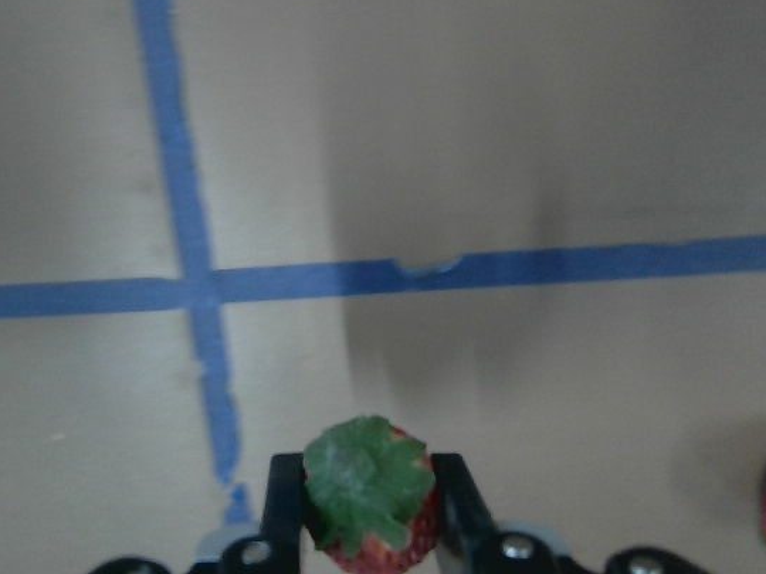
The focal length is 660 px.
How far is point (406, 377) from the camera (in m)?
0.185
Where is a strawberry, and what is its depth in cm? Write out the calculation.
Location: (369, 476)
Opposite edges: (313, 504), (436, 492)
Span in the image = √((436 - 313)² + (504 - 492)²) = 124 px
True span ≈ 2.5 cm
Depth = focal length · true span / span in the image = 660 · 2.5 / 124 = 13.3 cm
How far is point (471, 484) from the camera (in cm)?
14.0
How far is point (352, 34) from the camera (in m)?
0.159
